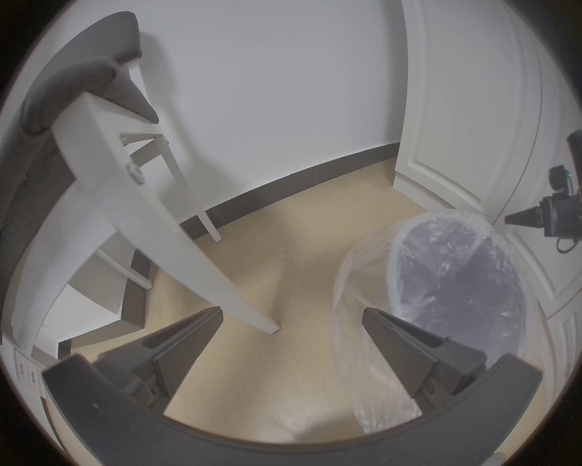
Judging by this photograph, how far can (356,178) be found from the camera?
67.0 centimetres

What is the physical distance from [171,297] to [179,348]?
51.7 cm

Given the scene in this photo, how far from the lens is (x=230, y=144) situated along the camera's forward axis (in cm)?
42.4

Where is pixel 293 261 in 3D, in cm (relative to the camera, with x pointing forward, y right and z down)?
(44.3, 0.7, 7.9)

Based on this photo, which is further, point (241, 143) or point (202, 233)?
point (202, 233)

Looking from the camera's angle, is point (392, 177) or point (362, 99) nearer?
point (362, 99)

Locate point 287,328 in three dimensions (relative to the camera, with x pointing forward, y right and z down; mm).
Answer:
(325, -7, 217)

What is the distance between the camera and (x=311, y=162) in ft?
1.937

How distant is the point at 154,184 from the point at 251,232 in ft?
1.183

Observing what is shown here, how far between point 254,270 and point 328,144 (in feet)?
1.783

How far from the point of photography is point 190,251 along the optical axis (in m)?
0.104

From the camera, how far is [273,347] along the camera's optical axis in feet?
0.983

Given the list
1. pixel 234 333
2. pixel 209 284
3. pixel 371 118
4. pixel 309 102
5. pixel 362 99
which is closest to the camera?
pixel 209 284

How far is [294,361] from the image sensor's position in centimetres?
27.2

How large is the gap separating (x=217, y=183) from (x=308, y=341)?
1.739 feet

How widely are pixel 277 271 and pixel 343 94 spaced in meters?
0.664

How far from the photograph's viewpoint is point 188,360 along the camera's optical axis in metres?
0.055

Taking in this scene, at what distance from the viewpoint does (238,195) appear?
1.793 feet

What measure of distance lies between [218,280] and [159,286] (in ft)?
1.721

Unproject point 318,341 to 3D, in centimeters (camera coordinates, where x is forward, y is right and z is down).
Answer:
(29.6, 6.0, 23.4)

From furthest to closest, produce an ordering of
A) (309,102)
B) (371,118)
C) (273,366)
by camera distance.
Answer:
1. (371,118)
2. (309,102)
3. (273,366)

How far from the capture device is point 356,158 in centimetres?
66.5

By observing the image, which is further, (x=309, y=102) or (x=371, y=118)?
(x=371, y=118)
